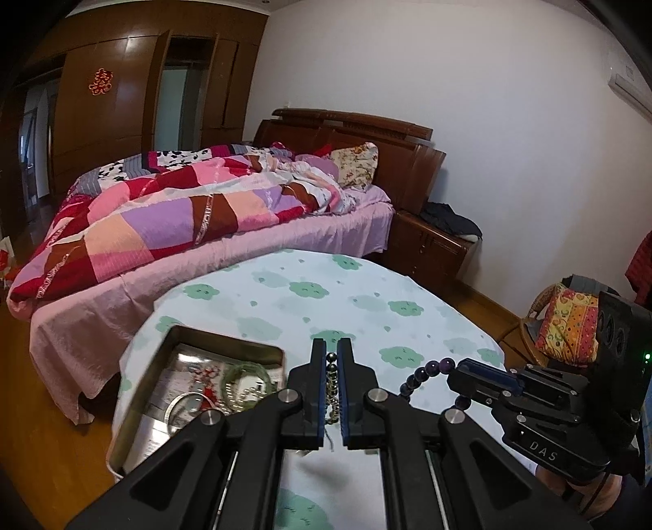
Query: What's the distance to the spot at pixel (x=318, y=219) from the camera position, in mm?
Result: About 1196 mm from the camera.
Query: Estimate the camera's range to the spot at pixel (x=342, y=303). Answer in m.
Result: Approximately 0.44 m.
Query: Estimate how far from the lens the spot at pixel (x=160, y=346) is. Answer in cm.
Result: It's about 23 cm away.
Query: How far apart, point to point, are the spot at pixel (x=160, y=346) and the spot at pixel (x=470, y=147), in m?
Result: That's roughly 1.90 m.
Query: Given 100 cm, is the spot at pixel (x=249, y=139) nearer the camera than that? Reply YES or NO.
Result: NO
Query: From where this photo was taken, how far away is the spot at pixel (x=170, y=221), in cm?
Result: About 69 cm from the camera.
